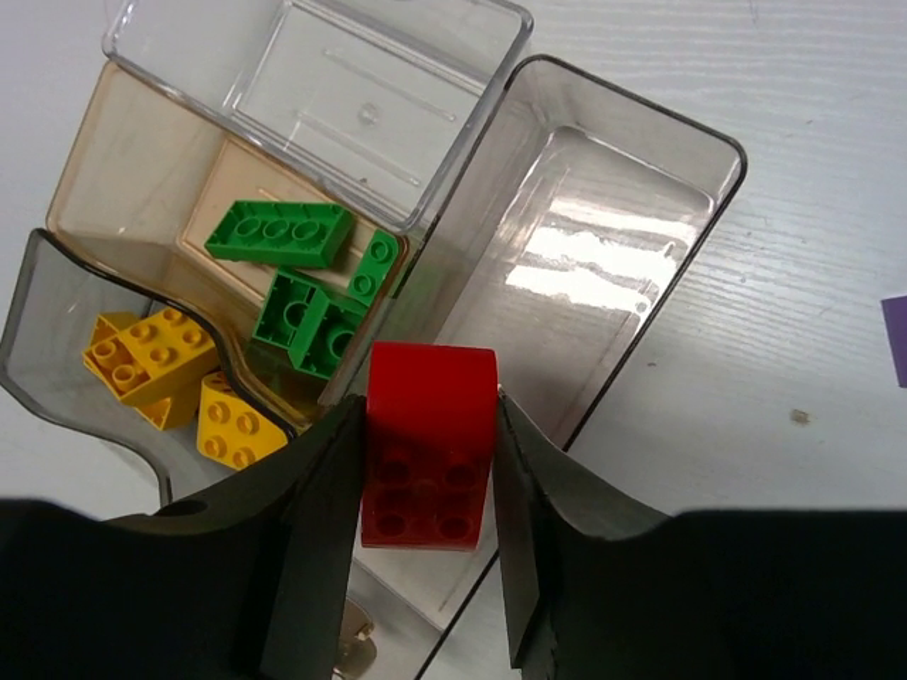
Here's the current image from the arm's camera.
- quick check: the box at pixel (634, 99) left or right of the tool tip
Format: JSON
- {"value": "right"}
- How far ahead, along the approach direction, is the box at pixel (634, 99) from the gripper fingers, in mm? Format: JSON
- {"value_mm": 85}
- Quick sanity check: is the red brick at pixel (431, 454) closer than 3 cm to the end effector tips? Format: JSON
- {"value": true}
